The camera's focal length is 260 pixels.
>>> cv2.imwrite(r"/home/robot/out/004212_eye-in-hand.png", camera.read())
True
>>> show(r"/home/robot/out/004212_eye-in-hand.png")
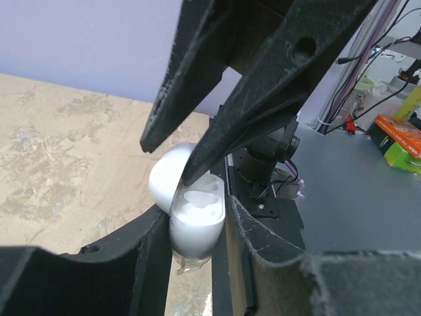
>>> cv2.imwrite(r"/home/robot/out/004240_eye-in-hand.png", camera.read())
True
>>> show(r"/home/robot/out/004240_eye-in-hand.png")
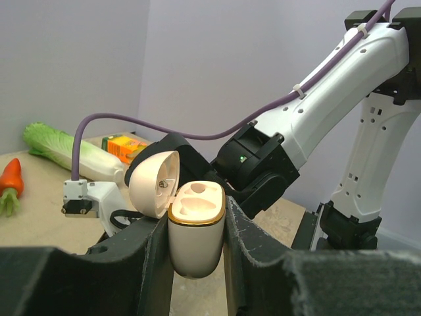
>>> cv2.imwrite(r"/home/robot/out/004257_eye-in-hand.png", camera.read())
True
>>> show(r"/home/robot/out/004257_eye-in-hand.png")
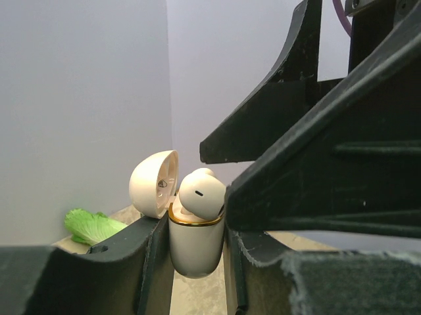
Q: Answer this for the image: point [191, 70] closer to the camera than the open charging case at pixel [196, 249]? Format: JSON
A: {"answer": false}
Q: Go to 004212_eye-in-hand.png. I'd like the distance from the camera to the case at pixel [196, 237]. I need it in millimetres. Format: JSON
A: {"answer_mm": 104}
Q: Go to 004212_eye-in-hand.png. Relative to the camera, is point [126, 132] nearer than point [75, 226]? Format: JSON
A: {"answer": false}
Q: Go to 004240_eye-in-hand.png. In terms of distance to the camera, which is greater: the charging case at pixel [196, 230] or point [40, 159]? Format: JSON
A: {"answer": "point [40, 159]"}
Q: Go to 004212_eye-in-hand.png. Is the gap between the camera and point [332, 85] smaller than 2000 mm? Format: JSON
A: {"answer": true}
